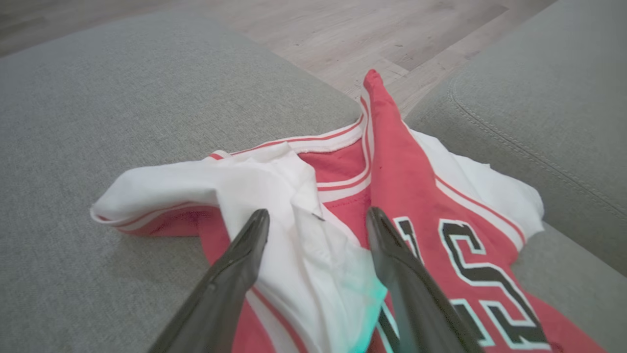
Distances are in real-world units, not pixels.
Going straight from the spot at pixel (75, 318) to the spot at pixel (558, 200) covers 41 centimeters.
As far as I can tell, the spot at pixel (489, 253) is 12 centimeters from the camera.
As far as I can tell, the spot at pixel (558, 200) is 26 centimeters from the camera.
